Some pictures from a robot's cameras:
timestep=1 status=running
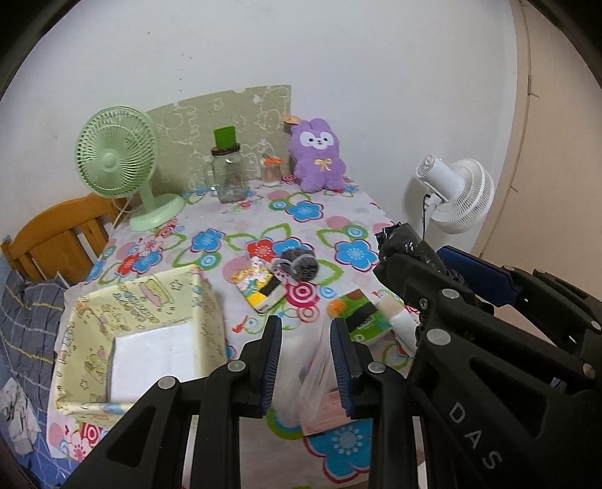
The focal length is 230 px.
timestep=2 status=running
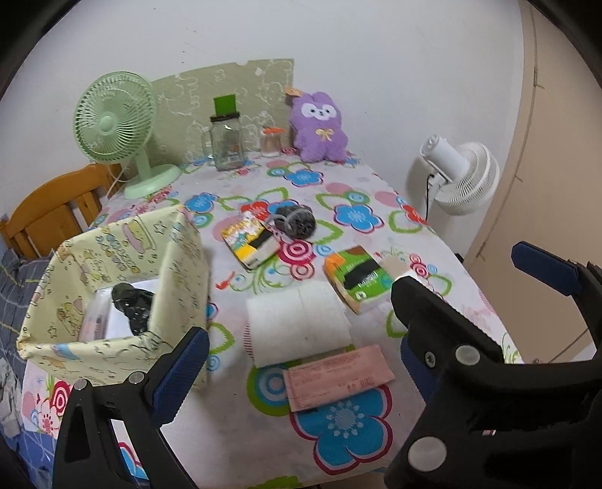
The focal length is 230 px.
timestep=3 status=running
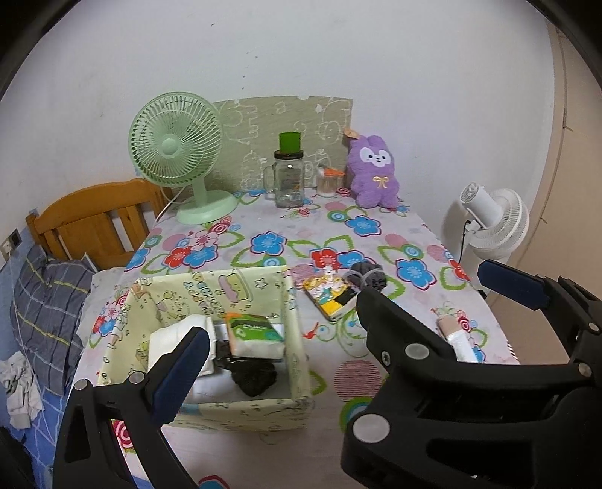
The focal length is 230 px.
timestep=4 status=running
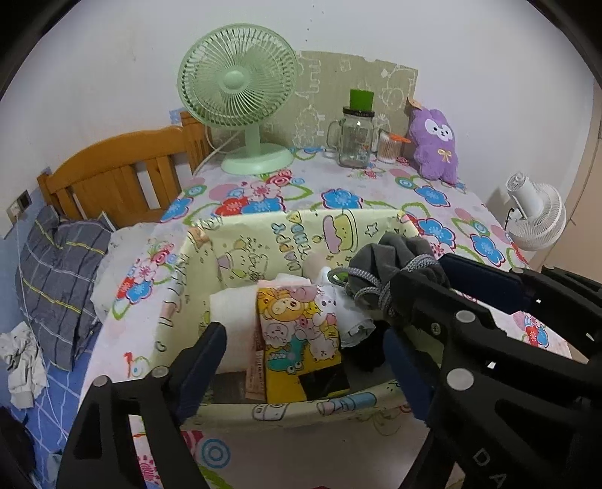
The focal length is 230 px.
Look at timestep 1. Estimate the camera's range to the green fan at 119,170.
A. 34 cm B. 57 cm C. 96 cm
A
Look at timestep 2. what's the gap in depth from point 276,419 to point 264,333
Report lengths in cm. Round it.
4 cm.
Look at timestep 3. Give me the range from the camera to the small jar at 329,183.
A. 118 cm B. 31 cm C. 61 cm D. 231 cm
C
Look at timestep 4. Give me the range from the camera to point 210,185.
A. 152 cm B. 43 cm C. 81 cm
B
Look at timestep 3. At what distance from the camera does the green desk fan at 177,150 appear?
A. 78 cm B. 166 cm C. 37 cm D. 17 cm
C
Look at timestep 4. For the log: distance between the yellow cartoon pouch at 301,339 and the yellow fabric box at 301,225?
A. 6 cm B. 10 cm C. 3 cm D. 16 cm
B
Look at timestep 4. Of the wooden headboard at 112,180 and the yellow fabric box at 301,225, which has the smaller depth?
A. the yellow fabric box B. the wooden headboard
A
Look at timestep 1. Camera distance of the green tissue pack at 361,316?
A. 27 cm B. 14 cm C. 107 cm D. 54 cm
A
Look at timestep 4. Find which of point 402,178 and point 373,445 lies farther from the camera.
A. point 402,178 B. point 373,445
A
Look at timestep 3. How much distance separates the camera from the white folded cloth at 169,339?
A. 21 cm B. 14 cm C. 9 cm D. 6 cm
A
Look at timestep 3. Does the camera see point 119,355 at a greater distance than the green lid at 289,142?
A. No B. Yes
A
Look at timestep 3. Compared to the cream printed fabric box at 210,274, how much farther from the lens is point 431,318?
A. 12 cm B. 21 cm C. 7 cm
C
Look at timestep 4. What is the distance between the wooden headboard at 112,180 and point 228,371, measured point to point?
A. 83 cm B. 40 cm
A
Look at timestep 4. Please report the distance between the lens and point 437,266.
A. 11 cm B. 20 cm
A
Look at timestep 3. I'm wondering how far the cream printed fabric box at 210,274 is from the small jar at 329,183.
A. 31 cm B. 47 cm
B
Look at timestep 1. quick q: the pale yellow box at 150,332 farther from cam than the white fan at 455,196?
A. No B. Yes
A
